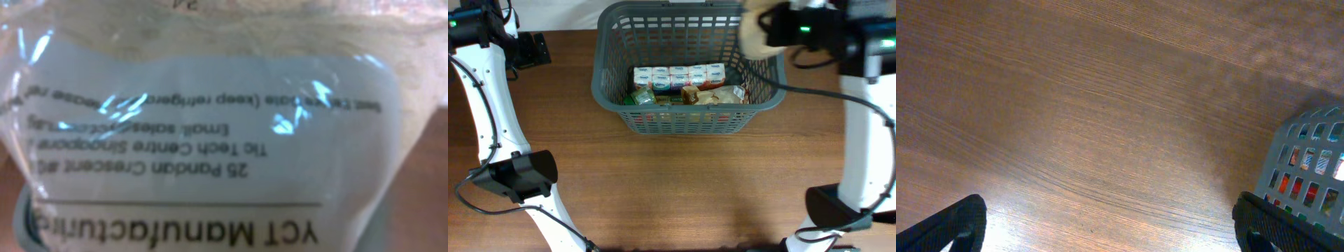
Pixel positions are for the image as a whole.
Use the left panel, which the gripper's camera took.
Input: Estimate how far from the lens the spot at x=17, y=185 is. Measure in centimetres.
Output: 72.5 centimetres
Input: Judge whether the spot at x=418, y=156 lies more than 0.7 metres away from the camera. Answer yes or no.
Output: no
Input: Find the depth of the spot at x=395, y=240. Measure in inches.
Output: 15.7 inches
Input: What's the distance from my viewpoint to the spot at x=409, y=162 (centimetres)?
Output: 44.3 centimetres
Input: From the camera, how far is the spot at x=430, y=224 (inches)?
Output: 15.5 inches
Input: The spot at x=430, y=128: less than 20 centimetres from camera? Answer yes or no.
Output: no
